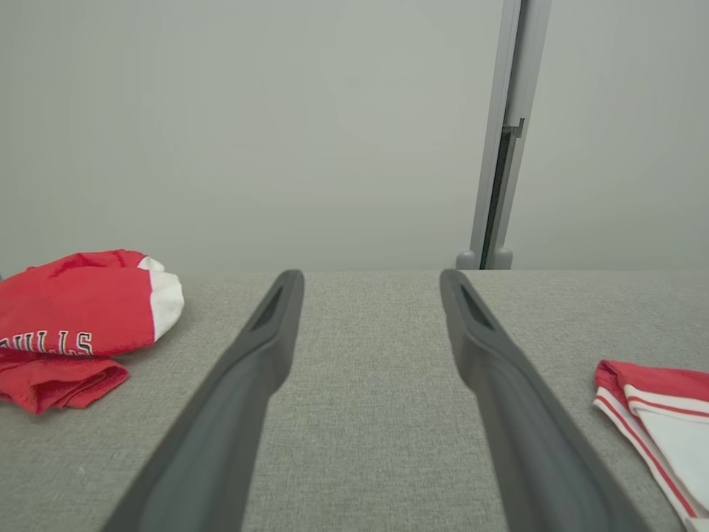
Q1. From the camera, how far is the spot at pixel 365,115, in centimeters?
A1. Estimated at 64.4 centimeters.

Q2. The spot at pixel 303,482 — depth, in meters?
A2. About 0.193 meters from the camera.

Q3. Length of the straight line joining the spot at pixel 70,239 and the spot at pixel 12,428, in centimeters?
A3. Roughly 63.7 centimeters.

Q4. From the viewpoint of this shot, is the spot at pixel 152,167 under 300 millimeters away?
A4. no

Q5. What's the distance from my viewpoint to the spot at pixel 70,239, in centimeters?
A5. Looks like 75.1 centimeters.

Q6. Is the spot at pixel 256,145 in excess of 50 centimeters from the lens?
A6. yes

